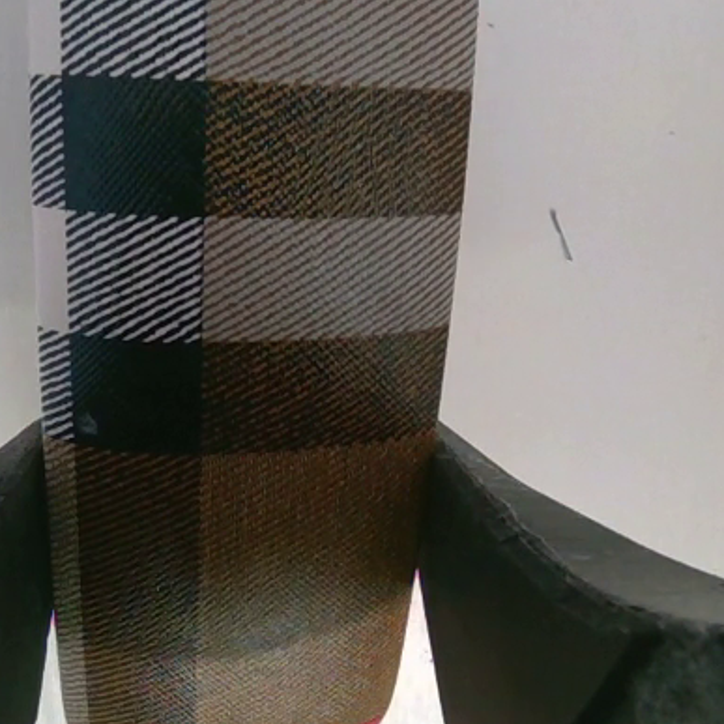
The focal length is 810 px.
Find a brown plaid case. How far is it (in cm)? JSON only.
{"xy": [253, 14], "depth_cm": 9.8}
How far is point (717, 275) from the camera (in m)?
0.186
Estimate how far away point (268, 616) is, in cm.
12.4
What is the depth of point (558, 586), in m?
0.076
